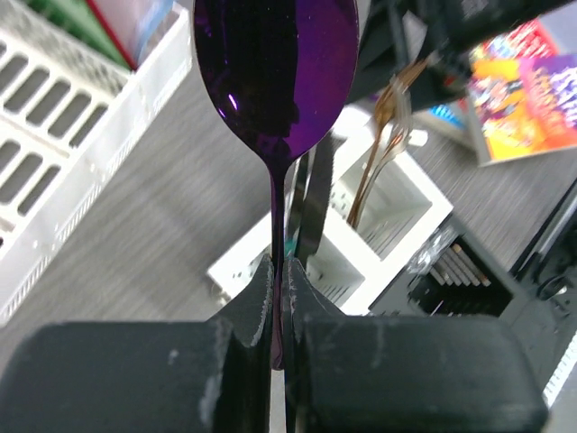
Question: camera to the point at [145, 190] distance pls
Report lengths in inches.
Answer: about 14.7 inches

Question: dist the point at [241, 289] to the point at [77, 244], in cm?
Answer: about 20.3 centimeters

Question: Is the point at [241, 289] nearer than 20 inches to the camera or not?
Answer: yes

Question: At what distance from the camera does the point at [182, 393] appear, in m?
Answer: about 0.030 meters

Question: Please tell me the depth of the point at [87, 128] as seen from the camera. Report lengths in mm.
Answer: about 364 millimeters

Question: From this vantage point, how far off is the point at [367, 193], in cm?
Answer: about 32.2 centimeters

